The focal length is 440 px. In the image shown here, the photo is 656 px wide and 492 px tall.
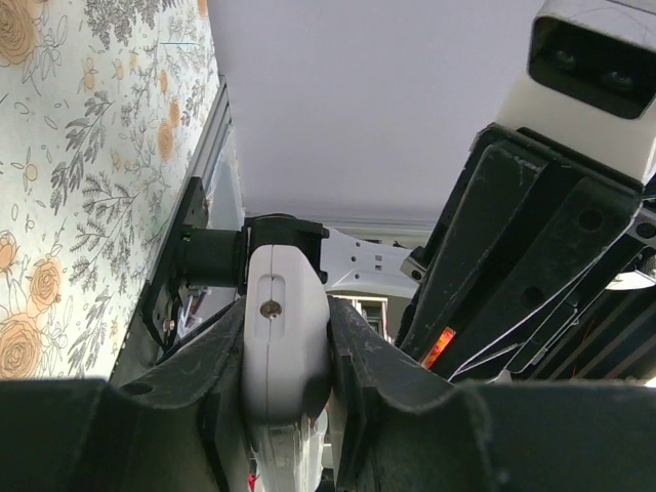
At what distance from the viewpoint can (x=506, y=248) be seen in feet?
0.560

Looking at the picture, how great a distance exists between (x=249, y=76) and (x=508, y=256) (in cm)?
57.6

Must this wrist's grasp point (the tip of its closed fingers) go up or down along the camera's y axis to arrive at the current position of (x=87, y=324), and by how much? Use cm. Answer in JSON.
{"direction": "down", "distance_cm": 3.4}

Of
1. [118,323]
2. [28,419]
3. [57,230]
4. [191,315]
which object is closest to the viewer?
[28,419]

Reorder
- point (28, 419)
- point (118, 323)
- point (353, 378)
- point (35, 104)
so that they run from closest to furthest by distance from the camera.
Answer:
1. point (28, 419)
2. point (353, 378)
3. point (35, 104)
4. point (118, 323)

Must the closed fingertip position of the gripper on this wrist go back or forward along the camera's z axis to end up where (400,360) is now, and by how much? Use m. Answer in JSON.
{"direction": "back", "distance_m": 0.057}

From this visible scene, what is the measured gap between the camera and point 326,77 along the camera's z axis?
2.145 feet

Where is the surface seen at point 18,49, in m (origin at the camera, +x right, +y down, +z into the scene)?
(-0.161, -0.102, 0.219)

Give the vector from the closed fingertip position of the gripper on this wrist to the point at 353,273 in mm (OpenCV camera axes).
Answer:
(36, 8, 307)

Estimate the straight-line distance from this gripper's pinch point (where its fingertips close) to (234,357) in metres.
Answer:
0.058

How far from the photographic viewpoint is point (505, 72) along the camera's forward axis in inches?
25.32

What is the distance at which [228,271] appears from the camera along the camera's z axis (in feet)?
1.465

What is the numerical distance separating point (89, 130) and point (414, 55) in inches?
18.90

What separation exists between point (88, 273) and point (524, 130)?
0.907 ft

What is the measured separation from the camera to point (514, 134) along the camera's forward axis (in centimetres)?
17.2

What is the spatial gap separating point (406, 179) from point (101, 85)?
1.899 ft

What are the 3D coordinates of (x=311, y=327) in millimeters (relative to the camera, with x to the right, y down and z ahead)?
(-4, 19, 104)

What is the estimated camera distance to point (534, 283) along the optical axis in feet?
0.540

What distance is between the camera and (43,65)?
0.785ft

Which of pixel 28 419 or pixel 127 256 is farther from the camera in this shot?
pixel 127 256

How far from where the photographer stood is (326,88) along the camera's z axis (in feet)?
2.187

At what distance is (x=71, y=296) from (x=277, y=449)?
0.755ft

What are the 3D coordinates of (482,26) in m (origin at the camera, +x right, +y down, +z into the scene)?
(0.204, -0.292, 0.596)

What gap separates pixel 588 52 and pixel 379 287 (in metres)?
0.345

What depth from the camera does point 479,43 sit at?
61.3cm

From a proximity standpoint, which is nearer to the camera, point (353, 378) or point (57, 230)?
point (353, 378)

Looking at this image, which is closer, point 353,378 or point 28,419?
point 28,419
